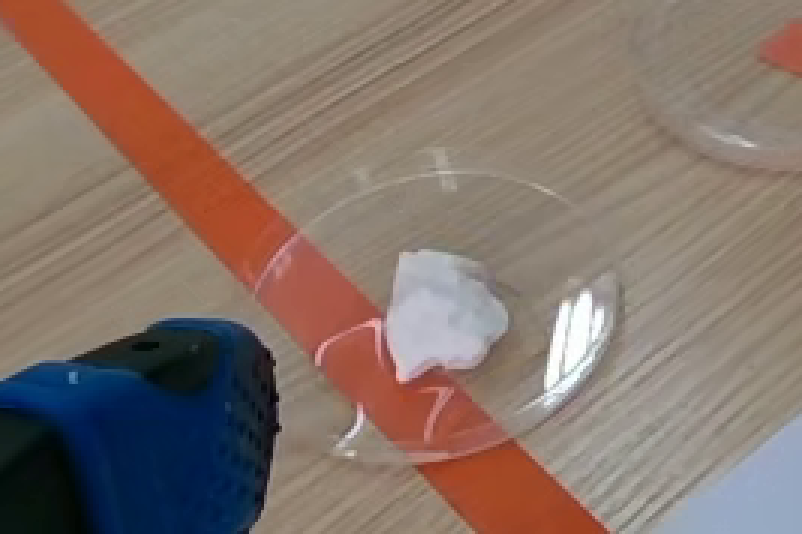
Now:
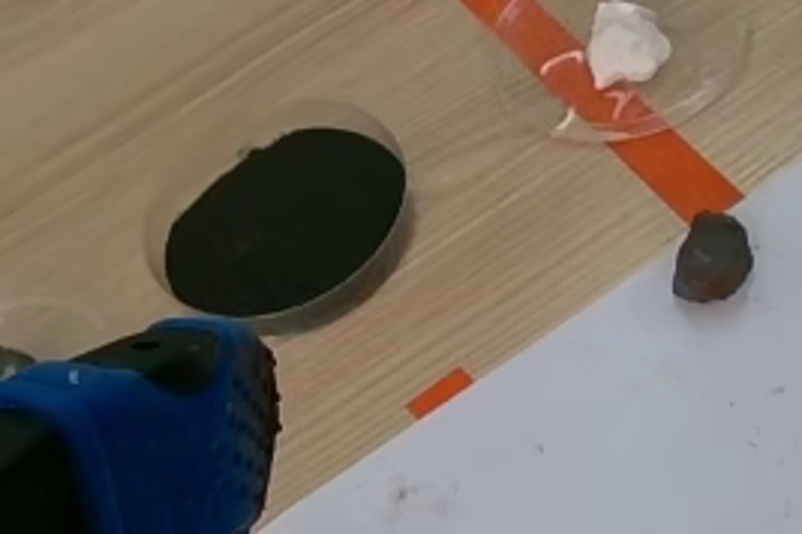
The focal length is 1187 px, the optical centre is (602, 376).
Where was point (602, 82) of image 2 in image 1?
[407, 373]
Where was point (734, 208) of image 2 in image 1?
out of view
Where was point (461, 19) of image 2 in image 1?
[208, 275]
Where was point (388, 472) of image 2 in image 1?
out of view
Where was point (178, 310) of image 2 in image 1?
out of view
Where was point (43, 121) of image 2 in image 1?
out of view
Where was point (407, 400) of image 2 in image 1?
out of view
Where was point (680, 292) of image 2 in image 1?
out of view
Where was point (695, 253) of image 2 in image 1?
out of view
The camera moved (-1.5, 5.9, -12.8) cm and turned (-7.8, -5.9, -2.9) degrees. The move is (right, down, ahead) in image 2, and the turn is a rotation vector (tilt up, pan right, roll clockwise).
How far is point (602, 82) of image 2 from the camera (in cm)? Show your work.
In image 1: (407, 373)
Lens distortion: small
With the camera's turn undone = (407, 373) rotated by (7.8, 5.9, 2.9) degrees = (534, 204)
Parallax in y = 204 - 82 = 122 px
Pixels from centre = 204 - 376 = -172 px
Depth = (focal length * move down - pixels from centre * move ahead) / parallax = (1187 * 5.9 - (-172) * (-12.8)) / 122 = (7003.3 - 2201.6) / 122 = 4801.7 / 122 = 39.4 cm
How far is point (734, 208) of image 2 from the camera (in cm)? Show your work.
In image 1: out of view, so can't triangulate
Depth by eye ~ 36.5 cm
